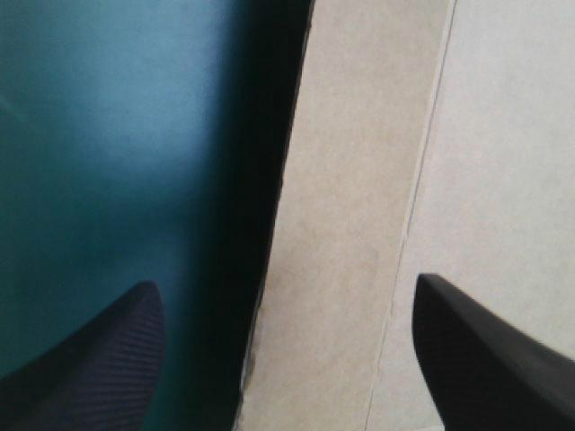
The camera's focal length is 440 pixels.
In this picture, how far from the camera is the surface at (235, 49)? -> The depth is 16.8cm.
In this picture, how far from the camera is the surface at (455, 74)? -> The depth is 21.9cm.
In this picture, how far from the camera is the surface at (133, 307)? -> The depth is 9.9cm.
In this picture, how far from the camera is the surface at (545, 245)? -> The depth is 27.2cm.
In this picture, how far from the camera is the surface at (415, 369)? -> The depth is 23.9cm.
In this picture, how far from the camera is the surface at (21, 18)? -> The depth is 13.8cm.
